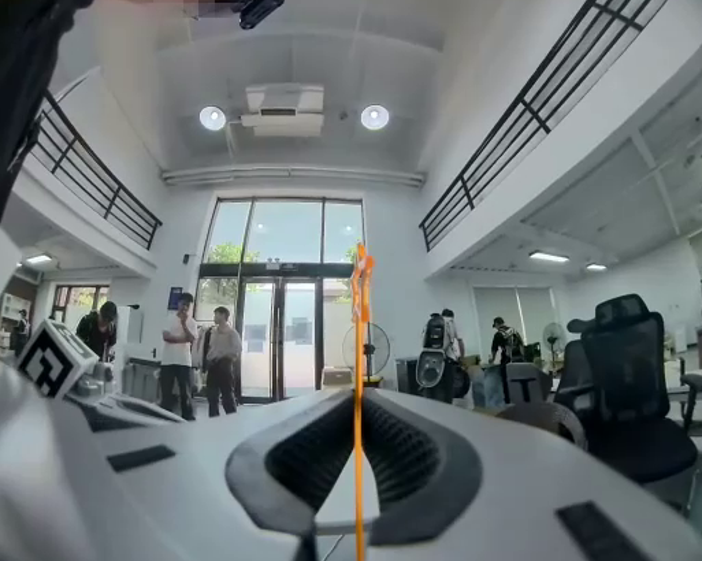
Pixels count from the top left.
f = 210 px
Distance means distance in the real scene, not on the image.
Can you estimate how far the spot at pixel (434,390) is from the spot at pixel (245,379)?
342.8 cm

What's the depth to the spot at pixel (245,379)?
357.3 cm

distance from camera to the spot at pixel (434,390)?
239.5 cm

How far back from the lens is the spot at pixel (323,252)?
454.5 cm

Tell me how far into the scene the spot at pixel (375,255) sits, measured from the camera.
440.5 cm

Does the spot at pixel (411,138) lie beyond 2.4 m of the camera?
Yes

